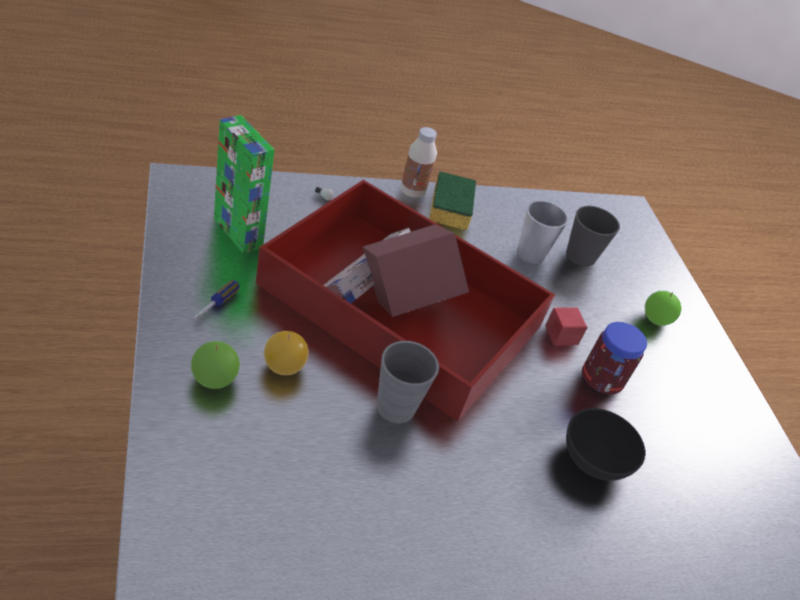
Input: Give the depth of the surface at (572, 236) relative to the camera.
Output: about 1.43 meters
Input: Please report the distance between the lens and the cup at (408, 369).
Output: about 1.12 meters
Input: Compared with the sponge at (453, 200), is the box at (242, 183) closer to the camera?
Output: yes
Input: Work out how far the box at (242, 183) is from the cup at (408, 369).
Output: about 0.38 meters
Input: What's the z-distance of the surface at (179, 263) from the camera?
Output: about 1.25 meters
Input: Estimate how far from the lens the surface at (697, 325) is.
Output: about 1.40 meters
